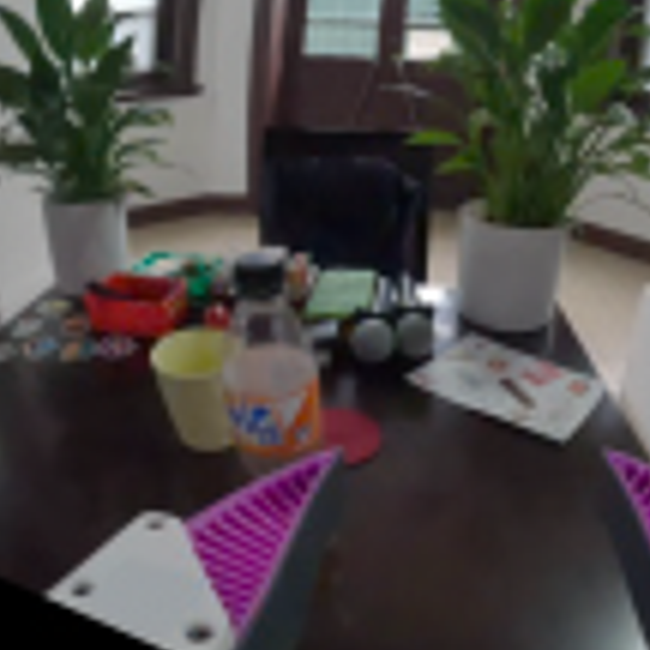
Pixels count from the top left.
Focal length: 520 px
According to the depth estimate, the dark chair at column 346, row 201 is 47.1 inches from the camera.
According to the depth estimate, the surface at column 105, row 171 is 31.2 inches from the camera.
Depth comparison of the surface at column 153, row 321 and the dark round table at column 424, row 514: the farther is the surface at column 153, row 321.
